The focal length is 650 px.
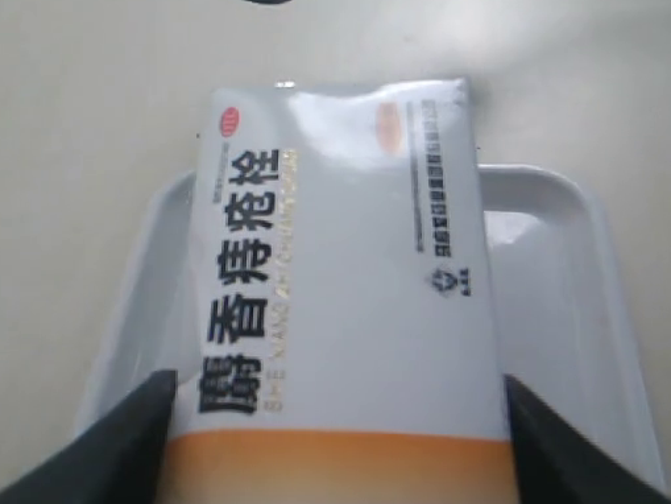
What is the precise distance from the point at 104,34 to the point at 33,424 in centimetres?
24.3

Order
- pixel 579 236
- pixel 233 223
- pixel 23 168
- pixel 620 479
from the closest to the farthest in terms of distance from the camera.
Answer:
pixel 620 479 < pixel 233 223 < pixel 579 236 < pixel 23 168

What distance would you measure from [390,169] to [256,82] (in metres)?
0.259

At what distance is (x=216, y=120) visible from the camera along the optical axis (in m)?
0.119

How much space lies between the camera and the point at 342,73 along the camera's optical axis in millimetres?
352

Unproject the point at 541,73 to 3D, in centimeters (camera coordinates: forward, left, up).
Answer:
(34.1, -10.7, 9.3)

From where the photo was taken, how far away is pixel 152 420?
0.313 feet

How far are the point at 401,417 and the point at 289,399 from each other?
0.016 m

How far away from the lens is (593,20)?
0.362m

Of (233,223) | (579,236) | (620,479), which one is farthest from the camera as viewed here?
(579,236)

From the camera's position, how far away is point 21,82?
0.368 m

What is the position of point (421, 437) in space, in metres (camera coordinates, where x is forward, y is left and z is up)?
(0.090, -0.012, -0.026)

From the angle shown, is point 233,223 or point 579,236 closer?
point 233,223

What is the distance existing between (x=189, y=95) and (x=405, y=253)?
0.276 meters

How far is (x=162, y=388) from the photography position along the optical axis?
0.105 metres

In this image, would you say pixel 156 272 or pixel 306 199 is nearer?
pixel 306 199

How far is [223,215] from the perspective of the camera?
107 millimetres

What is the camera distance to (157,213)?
287mm

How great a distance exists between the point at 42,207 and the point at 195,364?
0.246 metres

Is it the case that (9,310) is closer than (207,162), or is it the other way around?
(207,162)

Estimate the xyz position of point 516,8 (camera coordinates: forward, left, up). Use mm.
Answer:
(374, -104, 140)

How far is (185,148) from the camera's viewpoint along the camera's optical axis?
0.327m

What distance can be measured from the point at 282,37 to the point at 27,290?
0.197m
